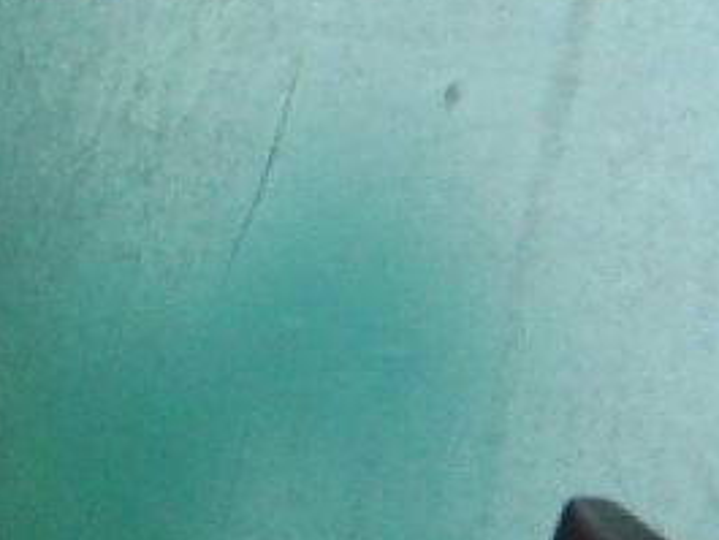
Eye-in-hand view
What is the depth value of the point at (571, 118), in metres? about 0.272 metres
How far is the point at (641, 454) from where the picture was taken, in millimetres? about 276 millimetres
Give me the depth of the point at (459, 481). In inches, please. about 10.9 inches
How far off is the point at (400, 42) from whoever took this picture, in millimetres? about 271 millimetres
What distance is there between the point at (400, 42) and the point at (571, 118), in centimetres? about 3.6 centimetres
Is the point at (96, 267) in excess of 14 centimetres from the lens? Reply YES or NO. YES
